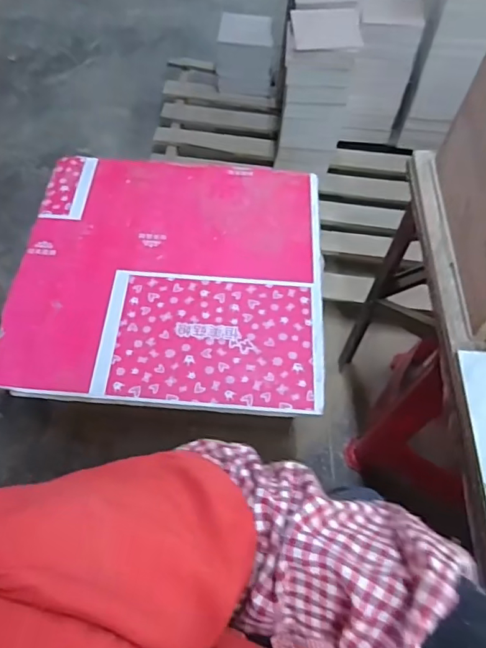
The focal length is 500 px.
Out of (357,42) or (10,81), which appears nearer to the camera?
(357,42)

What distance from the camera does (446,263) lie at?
717 millimetres

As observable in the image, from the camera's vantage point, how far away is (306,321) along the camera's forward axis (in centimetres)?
96.5

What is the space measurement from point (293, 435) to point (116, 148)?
1.37 m

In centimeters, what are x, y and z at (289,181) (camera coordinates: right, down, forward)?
(10.4, -32.4, 115.1)

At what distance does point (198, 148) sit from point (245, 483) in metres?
1.64

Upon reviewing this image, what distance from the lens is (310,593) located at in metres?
0.28

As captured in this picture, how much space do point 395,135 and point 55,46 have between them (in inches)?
60.88

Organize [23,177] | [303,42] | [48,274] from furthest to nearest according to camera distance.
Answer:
[23,177] → [303,42] → [48,274]

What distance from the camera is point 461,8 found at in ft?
4.67

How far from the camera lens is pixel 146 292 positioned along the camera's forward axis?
98.0 cm

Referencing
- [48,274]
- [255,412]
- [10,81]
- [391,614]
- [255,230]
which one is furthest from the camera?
[10,81]

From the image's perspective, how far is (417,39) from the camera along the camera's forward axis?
1.47m

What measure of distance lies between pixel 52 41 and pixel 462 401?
238.1cm

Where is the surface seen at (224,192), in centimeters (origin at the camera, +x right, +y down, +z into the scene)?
(-4.3, -29.4, 112.5)

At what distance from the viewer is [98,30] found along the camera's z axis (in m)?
2.34

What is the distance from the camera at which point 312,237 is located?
1.09 m

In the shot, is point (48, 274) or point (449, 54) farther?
point (449, 54)

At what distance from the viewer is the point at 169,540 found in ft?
0.70

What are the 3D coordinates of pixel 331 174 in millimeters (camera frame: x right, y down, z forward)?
(290, -494, 1678)

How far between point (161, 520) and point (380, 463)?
1.02 meters

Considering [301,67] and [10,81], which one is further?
[10,81]

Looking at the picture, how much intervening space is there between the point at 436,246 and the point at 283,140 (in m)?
0.98
